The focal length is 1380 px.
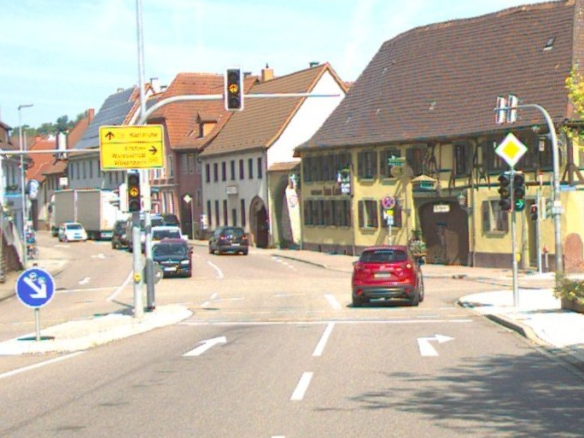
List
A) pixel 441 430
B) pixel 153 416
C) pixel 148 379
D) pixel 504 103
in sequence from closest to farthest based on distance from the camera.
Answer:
pixel 441 430, pixel 153 416, pixel 148 379, pixel 504 103

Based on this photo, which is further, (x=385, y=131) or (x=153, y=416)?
(x=385, y=131)

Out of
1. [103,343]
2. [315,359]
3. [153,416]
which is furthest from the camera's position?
[103,343]

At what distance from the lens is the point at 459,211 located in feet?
225

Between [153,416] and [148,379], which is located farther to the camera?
[148,379]

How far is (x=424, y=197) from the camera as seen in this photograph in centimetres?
7068

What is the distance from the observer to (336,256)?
7630 centimetres

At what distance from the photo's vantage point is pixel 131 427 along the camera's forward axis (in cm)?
1233

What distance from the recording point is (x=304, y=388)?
15.4 m

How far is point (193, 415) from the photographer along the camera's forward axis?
43.1 ft

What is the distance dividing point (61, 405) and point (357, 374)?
4242 mm

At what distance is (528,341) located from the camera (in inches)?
897

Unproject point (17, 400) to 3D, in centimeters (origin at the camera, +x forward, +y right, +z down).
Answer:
(1463, -278, 178)

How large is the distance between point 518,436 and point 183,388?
542cm

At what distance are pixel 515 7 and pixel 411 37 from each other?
9.38m

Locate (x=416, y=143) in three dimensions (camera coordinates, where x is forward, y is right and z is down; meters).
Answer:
(71.23, 6.39, -3.74)

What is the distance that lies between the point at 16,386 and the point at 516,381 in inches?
226

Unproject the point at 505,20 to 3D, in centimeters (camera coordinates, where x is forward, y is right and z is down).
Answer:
(6911, 1078, -957)

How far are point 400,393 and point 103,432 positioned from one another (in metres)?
4.16

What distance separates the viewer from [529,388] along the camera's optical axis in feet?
50.0

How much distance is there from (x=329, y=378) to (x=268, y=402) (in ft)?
9.04

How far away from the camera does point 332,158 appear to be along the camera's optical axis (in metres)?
80.0

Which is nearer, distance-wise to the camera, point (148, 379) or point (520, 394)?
point (520, 394)
